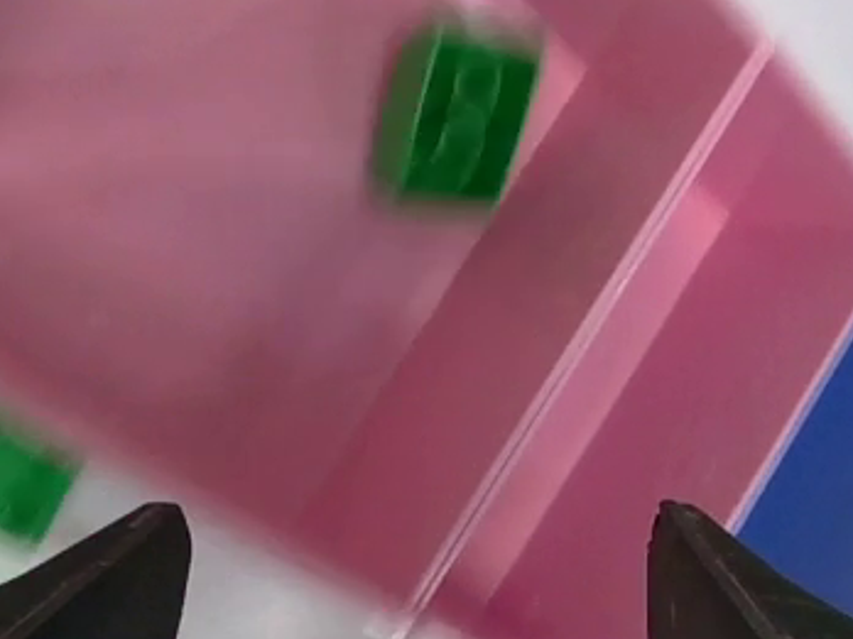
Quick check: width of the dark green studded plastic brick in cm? roughly 3.7 cm
